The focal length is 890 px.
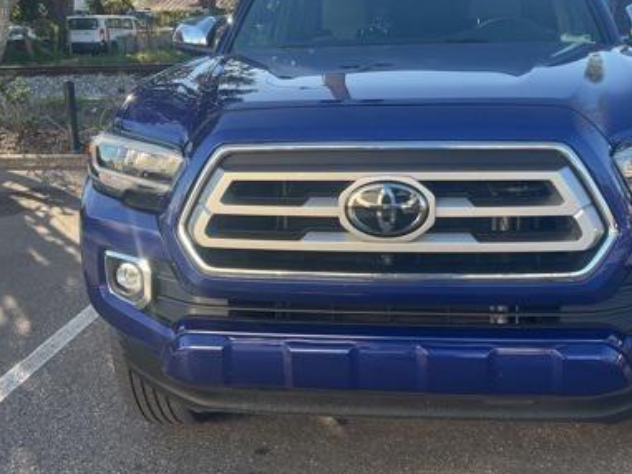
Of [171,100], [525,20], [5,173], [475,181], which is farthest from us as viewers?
[5,173]

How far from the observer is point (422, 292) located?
259cm

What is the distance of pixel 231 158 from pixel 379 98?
50 centimetres

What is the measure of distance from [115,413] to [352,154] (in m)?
1.76

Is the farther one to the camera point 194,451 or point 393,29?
point 393,29

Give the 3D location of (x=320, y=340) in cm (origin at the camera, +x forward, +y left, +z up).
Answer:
(263, -2, -31)

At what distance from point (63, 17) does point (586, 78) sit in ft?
117

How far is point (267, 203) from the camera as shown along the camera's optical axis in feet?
8.82

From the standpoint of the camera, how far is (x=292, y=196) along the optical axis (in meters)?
2.68

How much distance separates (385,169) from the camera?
8.50ft

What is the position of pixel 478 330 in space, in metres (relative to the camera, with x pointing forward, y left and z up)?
(2.60, -0.48, -0.28)

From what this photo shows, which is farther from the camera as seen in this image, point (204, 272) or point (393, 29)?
point (393, 29)

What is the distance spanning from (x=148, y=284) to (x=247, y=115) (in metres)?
0.62

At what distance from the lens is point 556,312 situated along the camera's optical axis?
258 centimetres

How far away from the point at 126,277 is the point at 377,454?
115cm

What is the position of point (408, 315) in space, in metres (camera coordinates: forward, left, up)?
(2.67, -0.28, -0.24)

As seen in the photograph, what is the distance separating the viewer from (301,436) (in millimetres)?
3448

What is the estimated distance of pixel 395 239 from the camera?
2.59m

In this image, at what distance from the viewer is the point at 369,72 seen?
124 inches

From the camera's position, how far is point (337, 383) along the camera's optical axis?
104 inches

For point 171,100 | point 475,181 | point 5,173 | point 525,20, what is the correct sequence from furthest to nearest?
point 5,173 > point 525,20 > point 171,100 > point 475,181

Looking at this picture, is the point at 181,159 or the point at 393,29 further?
the point at 393,29

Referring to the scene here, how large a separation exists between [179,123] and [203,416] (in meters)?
1.20
